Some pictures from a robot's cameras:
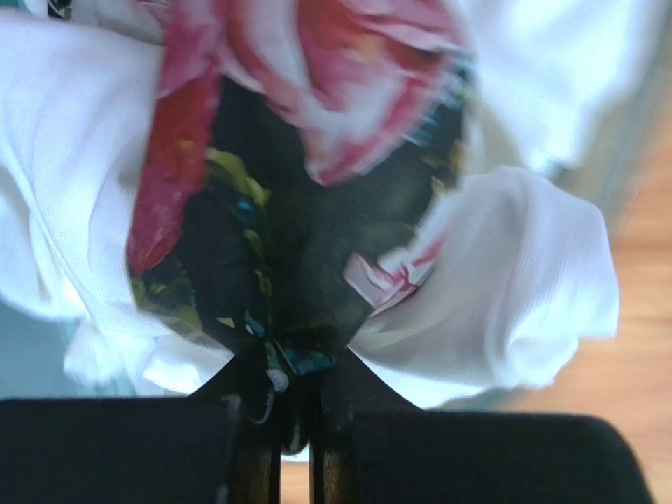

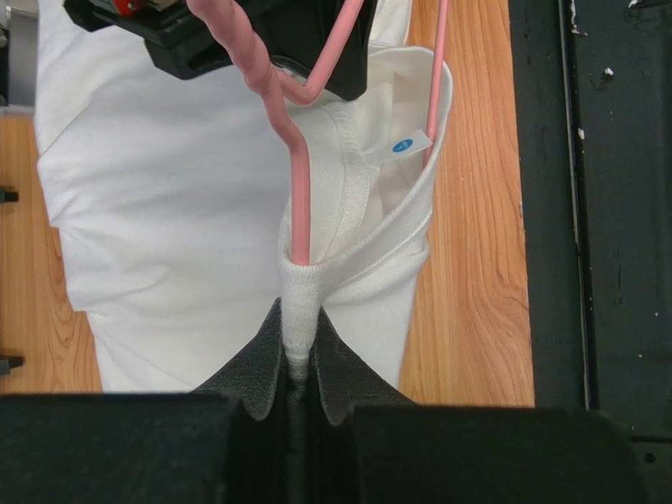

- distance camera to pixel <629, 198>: 31.3 cm
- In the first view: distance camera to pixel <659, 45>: 21.1 cm
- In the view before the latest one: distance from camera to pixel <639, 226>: 25.8 cm
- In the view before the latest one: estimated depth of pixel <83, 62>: 12.2 cm
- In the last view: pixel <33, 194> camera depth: 37.8 cm
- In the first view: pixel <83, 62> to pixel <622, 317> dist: 31.1 cm
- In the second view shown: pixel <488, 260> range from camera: 32.6 cm
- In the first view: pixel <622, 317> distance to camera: 28.9 cm
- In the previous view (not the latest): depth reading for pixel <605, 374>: 31.5 cm
